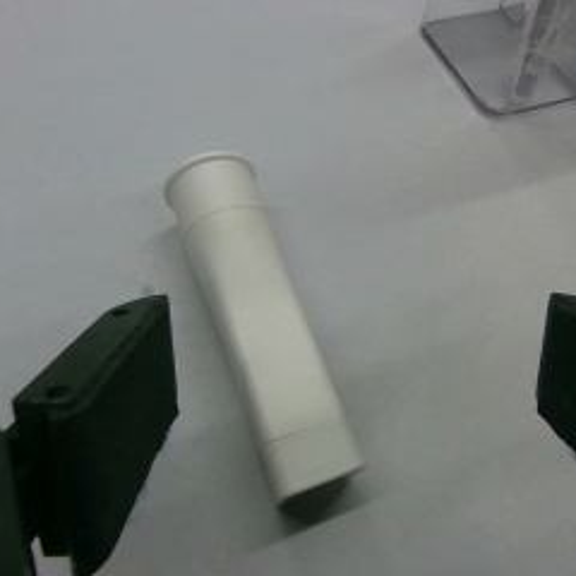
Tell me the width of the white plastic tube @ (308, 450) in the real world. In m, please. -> My estimate is 0.019 m.
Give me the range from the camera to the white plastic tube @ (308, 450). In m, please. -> 0.110 m.
